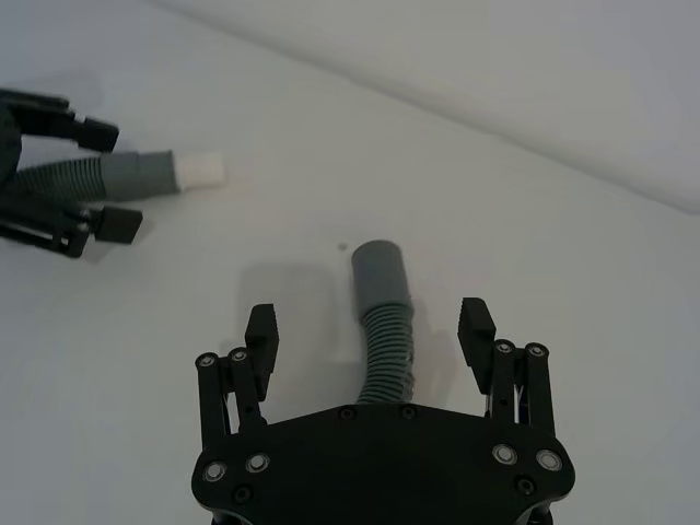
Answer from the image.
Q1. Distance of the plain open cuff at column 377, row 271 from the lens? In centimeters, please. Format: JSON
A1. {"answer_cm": 20.8}

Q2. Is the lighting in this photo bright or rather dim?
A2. Rather dim

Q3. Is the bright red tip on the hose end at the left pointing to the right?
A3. It points right, but it's white, not red.

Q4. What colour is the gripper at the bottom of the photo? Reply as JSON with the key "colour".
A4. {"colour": "black"}

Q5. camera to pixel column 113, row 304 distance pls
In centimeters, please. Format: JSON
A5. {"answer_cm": 22.6}

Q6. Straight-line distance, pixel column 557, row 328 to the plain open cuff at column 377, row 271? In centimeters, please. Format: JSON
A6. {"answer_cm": 10.6}

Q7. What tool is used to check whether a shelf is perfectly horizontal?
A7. A spirit level

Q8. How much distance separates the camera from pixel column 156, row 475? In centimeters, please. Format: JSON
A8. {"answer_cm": 18.4}

